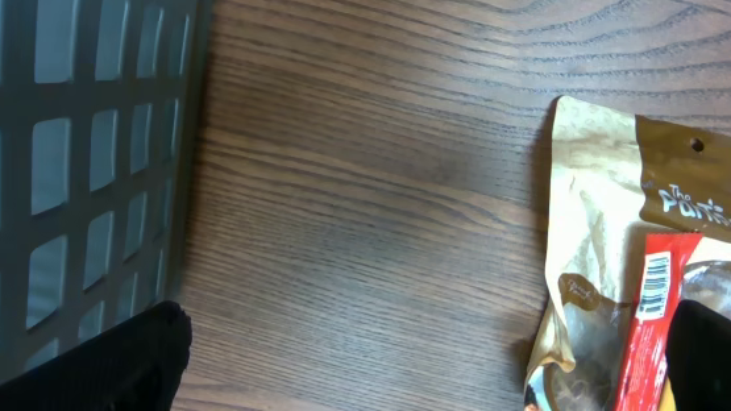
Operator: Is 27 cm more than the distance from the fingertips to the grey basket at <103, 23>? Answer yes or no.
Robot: yes
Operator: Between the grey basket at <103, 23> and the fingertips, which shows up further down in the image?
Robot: the fingertips
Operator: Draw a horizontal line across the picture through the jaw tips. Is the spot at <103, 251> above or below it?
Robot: above
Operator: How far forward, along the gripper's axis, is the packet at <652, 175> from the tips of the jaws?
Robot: ~11.9 cm
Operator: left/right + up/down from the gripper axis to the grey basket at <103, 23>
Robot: left: 10.6 cm, up: 5.5 cm
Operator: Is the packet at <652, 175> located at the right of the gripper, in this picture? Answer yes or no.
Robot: yes
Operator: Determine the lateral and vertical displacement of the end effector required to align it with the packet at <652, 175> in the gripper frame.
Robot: right: 11.6 cm, down: 2.1 cm
